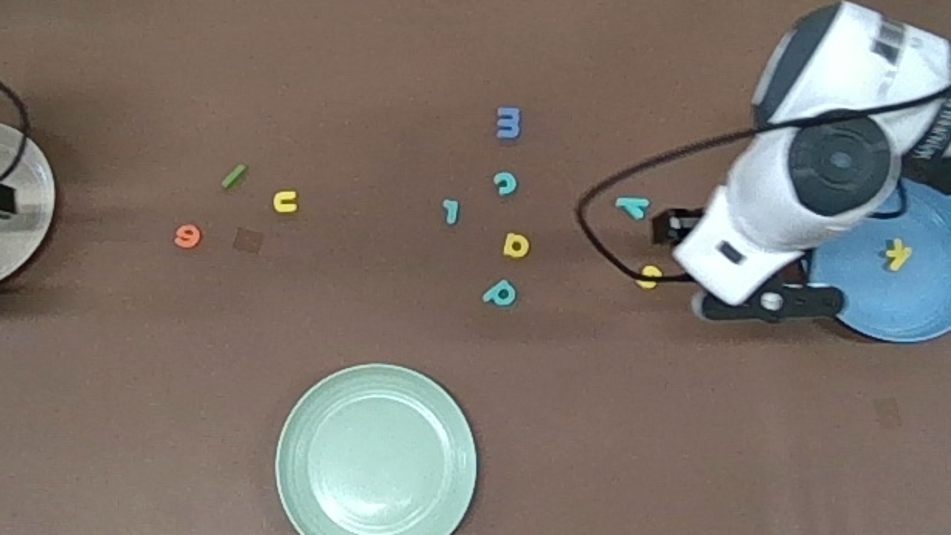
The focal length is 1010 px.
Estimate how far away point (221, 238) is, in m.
1.11
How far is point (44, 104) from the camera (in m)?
1.16
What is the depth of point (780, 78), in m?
0.71
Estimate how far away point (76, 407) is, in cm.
104.9
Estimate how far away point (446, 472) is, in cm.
102.6
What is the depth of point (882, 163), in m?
0.65
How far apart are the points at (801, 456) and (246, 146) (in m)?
0.68
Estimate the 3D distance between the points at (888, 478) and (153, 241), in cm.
80.8
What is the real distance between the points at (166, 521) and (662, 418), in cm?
51.7
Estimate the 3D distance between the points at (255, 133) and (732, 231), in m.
0.56
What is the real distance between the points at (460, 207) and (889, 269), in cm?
46.9
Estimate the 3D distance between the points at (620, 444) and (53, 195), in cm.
66.6
